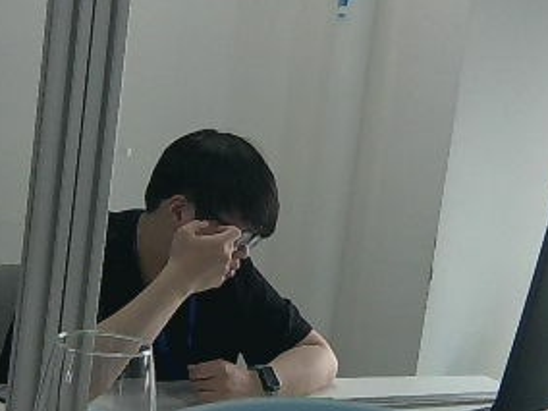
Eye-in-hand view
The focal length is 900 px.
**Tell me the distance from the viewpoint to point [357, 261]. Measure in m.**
2.69m.

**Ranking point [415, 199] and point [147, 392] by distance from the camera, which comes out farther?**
Point [415, 199].

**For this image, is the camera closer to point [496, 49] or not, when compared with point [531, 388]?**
No.

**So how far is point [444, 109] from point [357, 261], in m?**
0.53m.

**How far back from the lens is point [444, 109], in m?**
2.48m.

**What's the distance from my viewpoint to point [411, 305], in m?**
2.50m.

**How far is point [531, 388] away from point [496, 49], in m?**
1.54m.

